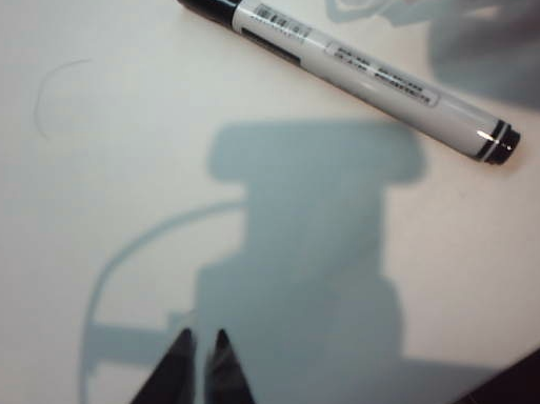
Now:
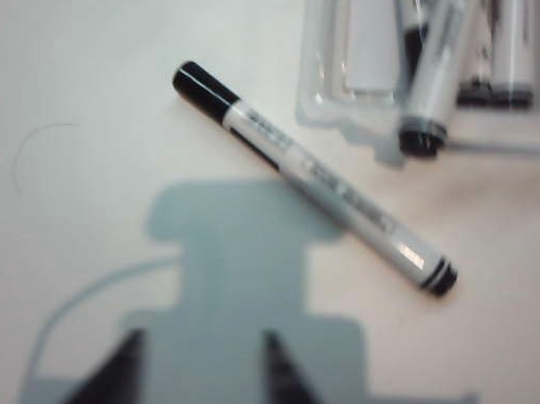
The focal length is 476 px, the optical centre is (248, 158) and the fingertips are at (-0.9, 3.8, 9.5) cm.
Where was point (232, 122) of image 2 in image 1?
[242, 22]
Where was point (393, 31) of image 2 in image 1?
out of view
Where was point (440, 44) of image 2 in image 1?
out of view
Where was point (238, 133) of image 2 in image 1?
[251, 32]
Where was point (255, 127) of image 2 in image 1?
[268, 24]
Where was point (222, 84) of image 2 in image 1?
out of view
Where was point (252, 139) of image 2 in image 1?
[266, 36]
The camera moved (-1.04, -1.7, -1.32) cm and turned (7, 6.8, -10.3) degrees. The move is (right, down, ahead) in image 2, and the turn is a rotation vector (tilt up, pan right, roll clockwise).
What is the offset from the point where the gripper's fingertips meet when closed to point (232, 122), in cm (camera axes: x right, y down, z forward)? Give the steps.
Match in image 1: (242, 22)
Lens distortion: small
Without the rotation = (242, 22) rotated by (-7, -6.8, 10.3) degrees = (205, 78)
Parallax in y = 78 - 122 = -44 px
Pixels from centre = 78 - 158 = -80 px
Depth = (focal length · move down - pixels from centre · move ahead) / parallax = (476 · (-1.7) - (-80) · (-1.32)) / (-44) = (-809.2 - 105.6) / (-44) = -914.8 / (-44) = 20.8 cm
Right of the camera = (x - centre x) · depth / focal length = (232 - 248) · 20.8 / 476 = -0.7 cm
Down from the camera = (y - centre y) · depth / focal length = (122 - 158) · 20.8 / 476 = -1.6 cm
Offset = (right, down, depth) - fingertips = (-0.7, -1.6, 20.8) - (-0.9, 3.8, 9.5) = (0.2, -5.4, 11.3) cm
If I closed now, would that point be between the fingertips? no
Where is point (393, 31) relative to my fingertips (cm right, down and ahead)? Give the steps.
Match in image 1: out of view, so can't triangulate
Estimated depth ≈ 21.1 cm
Right of the camera = (x - centre x) · depth / focal length = (393 - 248) · 21.1 / 476 = 6.4 cm
Down from the camera = (y - centre y) · depth / focal length = (31 - 158) · 21.1 / 476 = -5.6 cm
Offset = (right, down, depth) - fingertips = (6.4, -5.6, 21.1) - (-0.9, 3.8, 9.5) = (7.3, -9.4, 11.6) cm
If I closed now, would that point be between the fingertips? no
